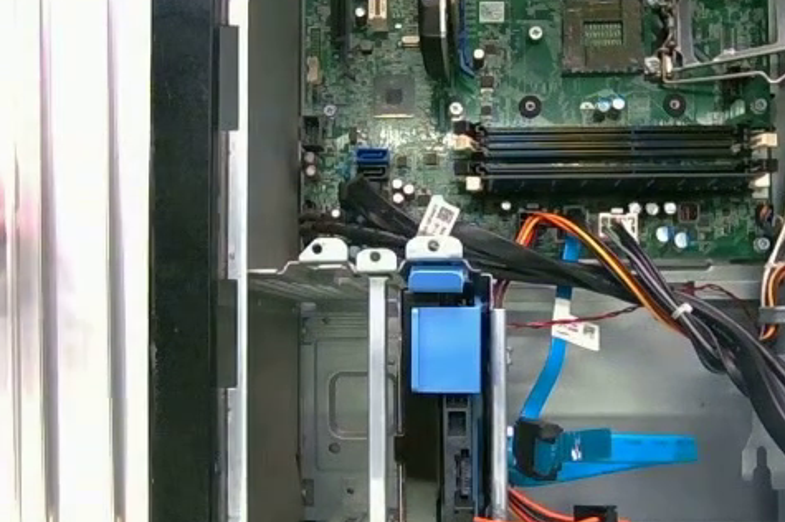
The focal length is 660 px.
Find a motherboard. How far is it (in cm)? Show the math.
Location: (485, 75)
Opposite edges: (304, 93), (772, 93)
Size in pixels = 772 - 304 = 468 px
Real size ~ 24.7 cm
Depth = focal length * real size / size in pixels = 660 * 24.7 / 468 = 34.8 cm
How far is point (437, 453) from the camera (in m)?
0.21
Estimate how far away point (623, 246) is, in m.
0.30
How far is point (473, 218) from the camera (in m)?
0.35
